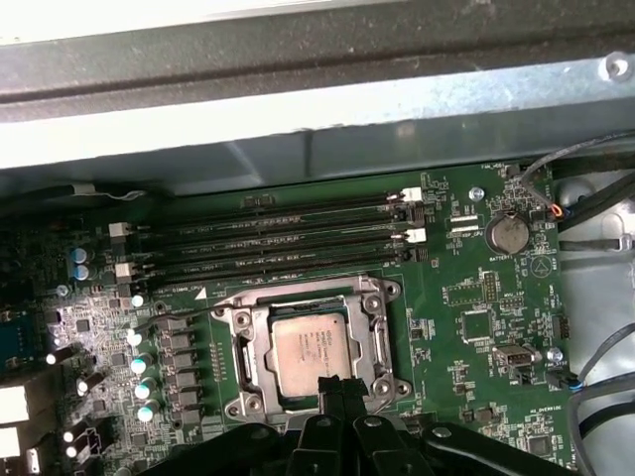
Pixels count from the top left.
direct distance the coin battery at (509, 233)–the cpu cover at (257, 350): 14.8 cm
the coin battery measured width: 2.3 cm
